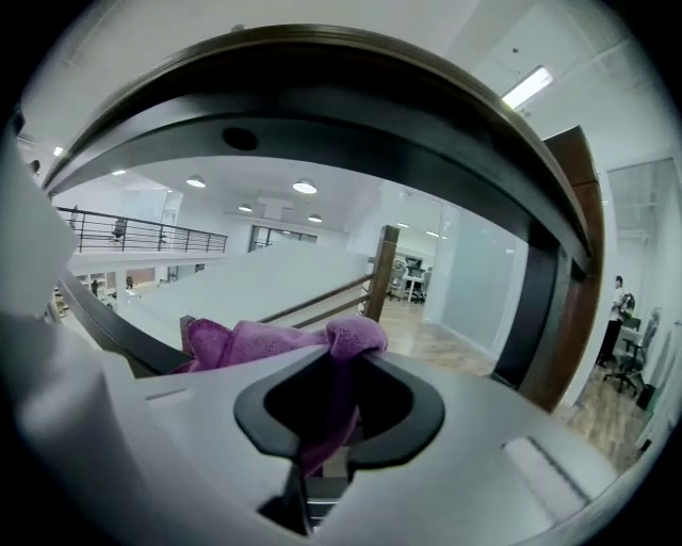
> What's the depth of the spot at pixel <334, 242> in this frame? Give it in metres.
7.537 metres, roughly.
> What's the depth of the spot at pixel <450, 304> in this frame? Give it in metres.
2.666 metres, roughly.
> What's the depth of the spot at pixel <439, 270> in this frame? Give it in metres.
2.751 metres, roughly.
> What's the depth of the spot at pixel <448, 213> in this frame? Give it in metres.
2.699 metres, roughly.
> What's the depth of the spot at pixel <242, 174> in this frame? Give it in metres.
4.719 metres, roughly.
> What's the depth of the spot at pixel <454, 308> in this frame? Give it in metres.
2.544 metres, roughly.
